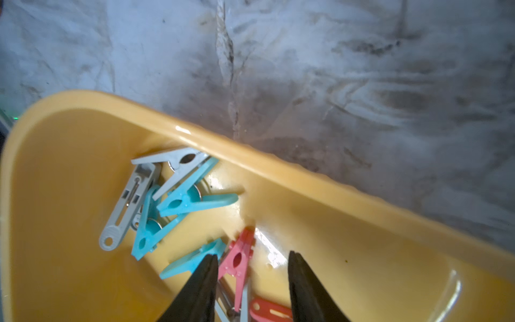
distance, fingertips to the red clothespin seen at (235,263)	0.030 m.
